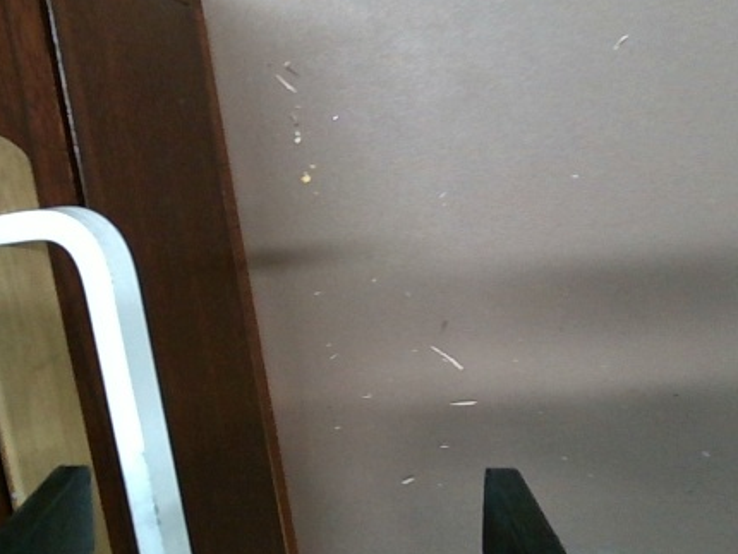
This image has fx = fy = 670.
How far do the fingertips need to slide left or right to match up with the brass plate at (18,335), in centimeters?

Left 7 cm.

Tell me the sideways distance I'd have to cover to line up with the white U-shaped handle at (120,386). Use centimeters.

Left 4 cm.

